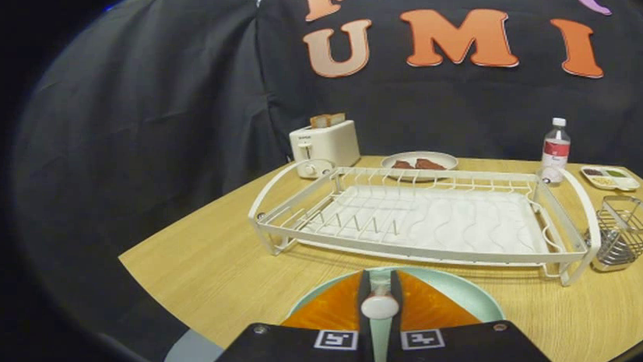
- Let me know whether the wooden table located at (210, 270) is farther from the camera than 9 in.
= yes
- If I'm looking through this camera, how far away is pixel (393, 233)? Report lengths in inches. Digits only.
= 14.4
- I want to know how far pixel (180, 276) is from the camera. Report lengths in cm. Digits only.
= 34.6
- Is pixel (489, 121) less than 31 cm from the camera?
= no
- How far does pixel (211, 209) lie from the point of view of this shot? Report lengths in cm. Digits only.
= 62.6
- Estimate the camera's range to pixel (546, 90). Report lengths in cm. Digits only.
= 48.0
